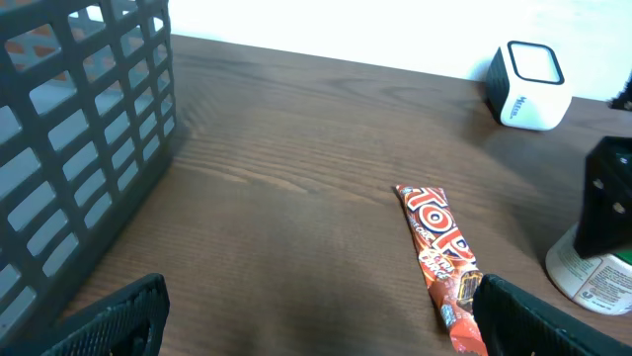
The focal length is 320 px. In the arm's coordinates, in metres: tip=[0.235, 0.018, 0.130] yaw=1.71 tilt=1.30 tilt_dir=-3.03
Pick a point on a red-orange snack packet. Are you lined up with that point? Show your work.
Red-orange snack packet: pixel (452, 276)
Spot straight below the gripper: below the image
Offset right in the image ≈ 0.118 m
Offset up in the image ≈ 0.084 m
Image right, in the arm's axes = (cos(yaw), sin(yaw)) = (cos(1.71), sin(1.71)) = (-0.139, 0.990)
Image up, in the arm's axes = (-sin(yaw), cos(yaw)) = (-0.990, -0.139)
Move = offset right × image right + offset up × image up = 0.118 × (-0.139, 0.990) + 0.084 × (-0.990, -0.139) = (-0.100, 0.105) m
New position = tip + move = (0.235, 0.018) + (-0.100, 0.105) = (0.135, 0.123) m
Length of the move = √((-0.100)² + 0.105²) = 0.145 m
Lined up (within 0.02 m)? 0.145 ≥ 0.02, so no
